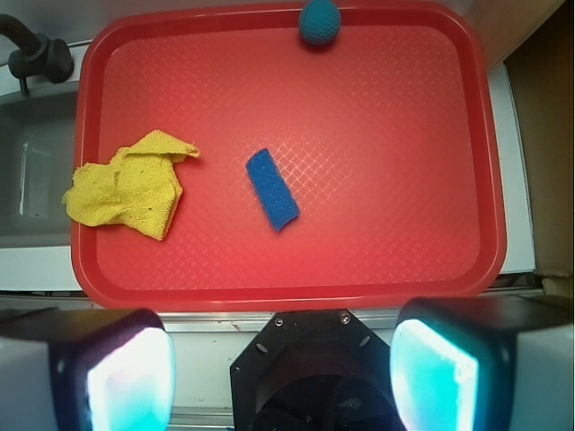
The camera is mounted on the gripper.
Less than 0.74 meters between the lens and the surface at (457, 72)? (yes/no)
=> Yes
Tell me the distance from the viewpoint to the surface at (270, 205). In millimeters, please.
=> It's roughly 321 millimeters from the lens.
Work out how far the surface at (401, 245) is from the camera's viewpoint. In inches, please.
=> That's 12.7 inches.
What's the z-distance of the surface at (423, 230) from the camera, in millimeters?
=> The camera is 324 millimeters from the surface at (423, 230).
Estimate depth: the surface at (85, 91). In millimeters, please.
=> About 339 millimeters.
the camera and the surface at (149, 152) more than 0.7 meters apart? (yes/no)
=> No
